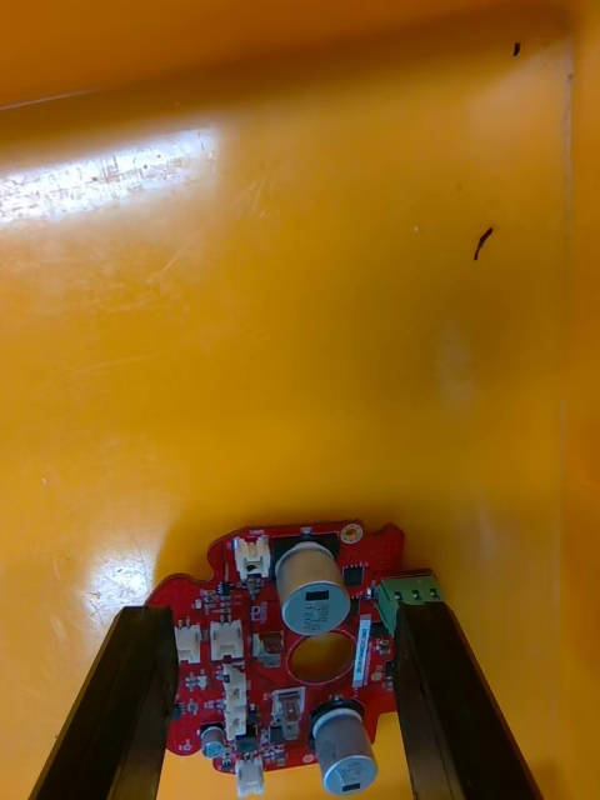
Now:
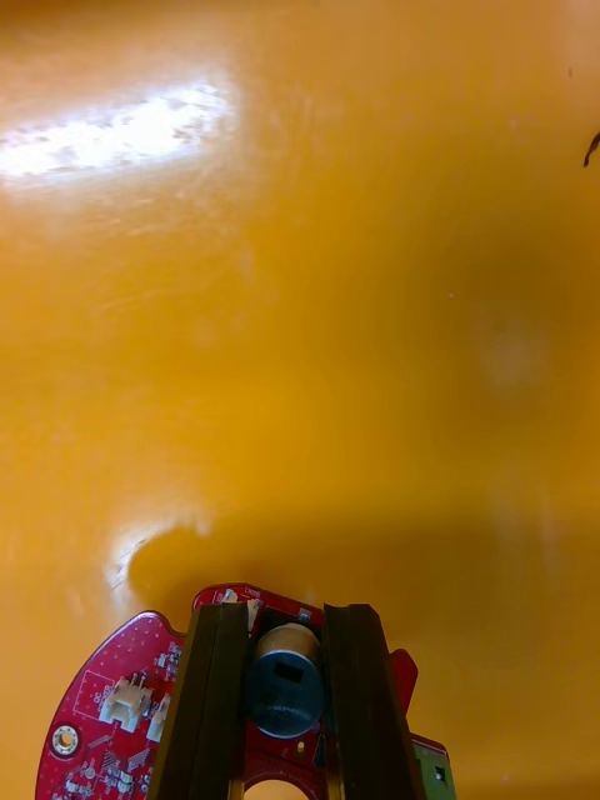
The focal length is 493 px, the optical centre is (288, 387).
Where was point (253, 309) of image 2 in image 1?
[211, 372]
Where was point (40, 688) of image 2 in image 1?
[23, 709]
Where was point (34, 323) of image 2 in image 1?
[23, 384]
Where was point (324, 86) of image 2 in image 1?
[265, 197]
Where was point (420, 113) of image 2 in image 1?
[343, 217]
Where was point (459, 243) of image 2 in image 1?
[380, 317]
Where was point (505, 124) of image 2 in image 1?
[411, 226]
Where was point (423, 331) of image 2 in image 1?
[354, 388]
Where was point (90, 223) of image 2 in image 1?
[72, 303]
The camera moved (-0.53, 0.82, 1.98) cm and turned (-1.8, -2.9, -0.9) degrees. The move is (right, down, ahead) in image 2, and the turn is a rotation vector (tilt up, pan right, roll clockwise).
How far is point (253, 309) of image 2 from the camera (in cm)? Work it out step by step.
Match in image 1: (211, 372)
Lens distortion: small
Without the rotation = (211, 372) rotated by (1.8, 2.9, 0.9) degrees = (237, 356)
Shift in y = 356 - 309 = 47 px
Pixels from centre = 356 - 387 = -31 px
Depth = (focal length * move down - pixels from centre * move ahead) / shift = (493 * 0.82 - (-31) * 1.98) / 47 = (404.26 - (-61.38)) / 47 = 465.64 / 47 = 9.9 cm
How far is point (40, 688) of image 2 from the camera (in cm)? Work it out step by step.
Match in image 1: (23, 709)
Lens distortion: small
Without the rotation = (23, 709) rotated by (1.8, 2.9, 0.9) degrees = (54, 676)
Shift in x = 54 - 40 = 14 px
Pixels from centre = 54 - 288 = -234 px
Depth = (focal length * move right - pixels from centre * move ahead) / shift = (493 * (-0.53) - (-234) * 1.98) / 14 = (-261.29 - (-463.32)) / 14 = 202.03 / 14 = 14.4 cm
